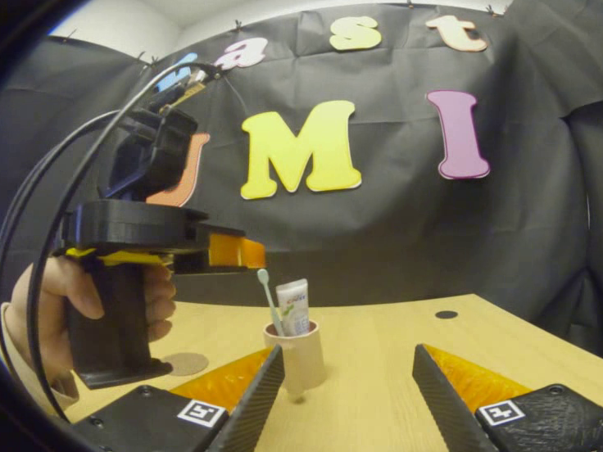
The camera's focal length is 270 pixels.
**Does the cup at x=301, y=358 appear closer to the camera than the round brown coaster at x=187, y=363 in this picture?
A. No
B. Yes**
B. Yes

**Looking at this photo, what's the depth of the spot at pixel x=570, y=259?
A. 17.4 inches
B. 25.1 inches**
A. 17.4 inches

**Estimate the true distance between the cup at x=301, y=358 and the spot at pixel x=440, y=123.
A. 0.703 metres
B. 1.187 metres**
A. 0.703 metres

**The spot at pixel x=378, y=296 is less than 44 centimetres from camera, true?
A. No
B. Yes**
A. No

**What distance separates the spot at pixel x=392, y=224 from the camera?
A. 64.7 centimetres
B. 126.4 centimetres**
A. 64.7 centimetres

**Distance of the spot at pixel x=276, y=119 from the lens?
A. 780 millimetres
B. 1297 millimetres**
A. 780 millimetres

